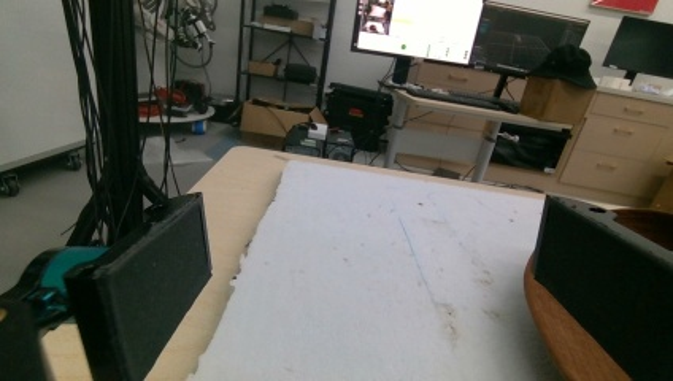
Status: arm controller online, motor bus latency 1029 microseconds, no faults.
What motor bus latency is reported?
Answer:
1029 microseconds
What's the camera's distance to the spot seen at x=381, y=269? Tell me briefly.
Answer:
Approximately 0.28 m.
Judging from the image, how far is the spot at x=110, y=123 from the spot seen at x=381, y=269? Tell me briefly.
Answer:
Straight line: 1.07 m.
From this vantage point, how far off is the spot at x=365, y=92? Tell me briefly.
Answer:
Around 2.71 m.
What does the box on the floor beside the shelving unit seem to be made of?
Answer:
Brown cardboard
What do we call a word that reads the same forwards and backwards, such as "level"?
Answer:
A word that reads the same in both directions is called a palindrome.
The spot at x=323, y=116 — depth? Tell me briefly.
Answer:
That's 2.76 m.
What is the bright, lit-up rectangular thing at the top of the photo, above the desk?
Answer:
It is a computer monitor that is switched on.
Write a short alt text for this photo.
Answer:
A view between two black gripper jaws of a worktable covered in a white sheet, with desks and monitors behind it.
